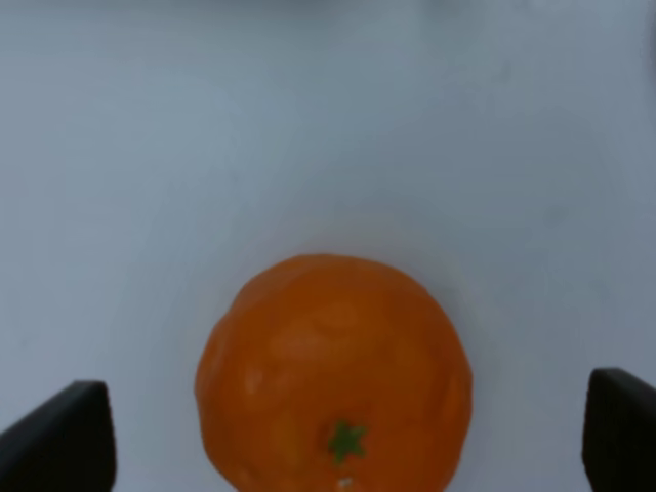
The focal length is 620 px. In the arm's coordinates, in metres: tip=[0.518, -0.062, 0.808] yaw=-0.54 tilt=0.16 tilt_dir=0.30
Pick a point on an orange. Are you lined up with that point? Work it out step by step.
Orange: at (333, 368)
Spot straight below the gripper: (339, 371)
Gap right in the picture ≈ -0.001 m
Gap up in the picture ≈ 0.000 m
Picture right, in the arm's axes = (cos(yaw), sin(yaw)) = (cos(-0.54), sin(-0.54)) = (0.858, -0.514)
Picture up, in the arm's axes = (-sin(yaw), cos(yaw)) = (0.514, 0.858)
Move = gap right × picture right + gap up × picture up = -0.001 × (0.858, -0.514) + 0.000 × (0.514, 0.858) = (-0.001, 0.001) m
Goal = tip + move = (0.518, -0.062) + (-0.001, 0.001) = (0.517, -0.061) m
Distance to move = √((-0.001)² + 0.001²) = 0.001 m
Lined up (within 0.02 m)? 0.001 < 0.02, so yes
